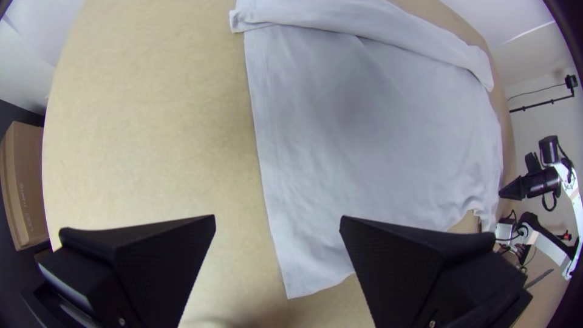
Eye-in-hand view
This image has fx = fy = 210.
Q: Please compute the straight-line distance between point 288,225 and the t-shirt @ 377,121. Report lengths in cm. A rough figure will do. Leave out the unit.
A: 16
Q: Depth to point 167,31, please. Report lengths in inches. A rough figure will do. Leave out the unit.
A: 7
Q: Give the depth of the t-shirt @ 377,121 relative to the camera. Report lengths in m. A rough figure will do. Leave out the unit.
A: 0.23
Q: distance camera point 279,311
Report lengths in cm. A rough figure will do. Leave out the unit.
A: 19
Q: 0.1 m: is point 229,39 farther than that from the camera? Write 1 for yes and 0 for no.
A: 1
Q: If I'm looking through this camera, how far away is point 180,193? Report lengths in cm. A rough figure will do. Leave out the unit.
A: 18
